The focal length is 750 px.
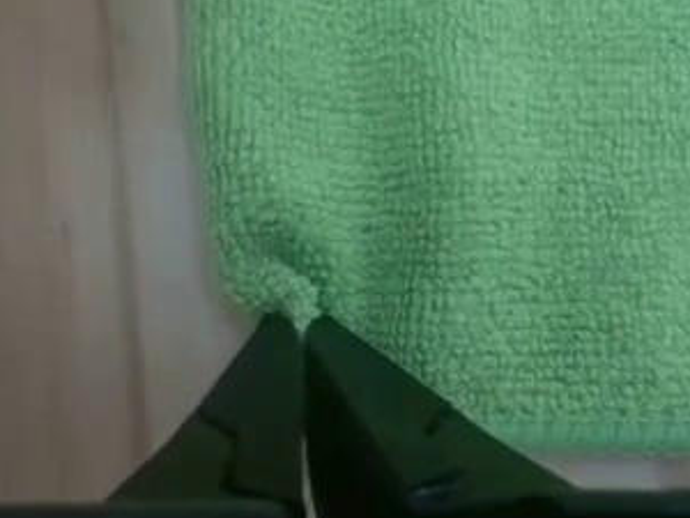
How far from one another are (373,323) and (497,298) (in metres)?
0.020

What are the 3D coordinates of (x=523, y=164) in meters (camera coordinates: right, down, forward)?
(0.028, -0.015, 0.125)

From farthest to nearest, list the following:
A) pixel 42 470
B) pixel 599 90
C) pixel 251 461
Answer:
pixel 599 90 → pixel 42 470 → pixel 251 461

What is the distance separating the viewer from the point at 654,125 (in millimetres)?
130

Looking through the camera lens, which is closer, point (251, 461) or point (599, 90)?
point (251, 461)

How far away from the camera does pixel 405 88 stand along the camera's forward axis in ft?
0.404

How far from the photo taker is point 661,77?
0.430 feet

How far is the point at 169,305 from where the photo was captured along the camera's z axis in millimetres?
114

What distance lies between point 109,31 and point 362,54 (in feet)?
0.138

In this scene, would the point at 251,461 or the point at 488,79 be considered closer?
the point at 251,461

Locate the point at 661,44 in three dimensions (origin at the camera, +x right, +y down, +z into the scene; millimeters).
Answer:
(52, -36, 132)

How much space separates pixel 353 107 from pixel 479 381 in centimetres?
4.7

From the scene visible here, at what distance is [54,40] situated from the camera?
116 mm

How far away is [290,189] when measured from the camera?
117mm

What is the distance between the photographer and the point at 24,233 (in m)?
0.111

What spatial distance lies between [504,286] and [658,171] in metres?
0.032

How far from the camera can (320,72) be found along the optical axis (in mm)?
122

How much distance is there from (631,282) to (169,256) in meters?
0.072

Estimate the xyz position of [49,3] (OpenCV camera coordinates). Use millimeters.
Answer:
(-49, -43, 116)

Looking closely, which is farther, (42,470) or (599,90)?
(599,90)

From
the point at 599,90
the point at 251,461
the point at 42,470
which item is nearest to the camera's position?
the point at 251,461

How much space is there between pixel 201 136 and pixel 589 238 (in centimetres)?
6.3

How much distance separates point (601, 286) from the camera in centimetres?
12.4
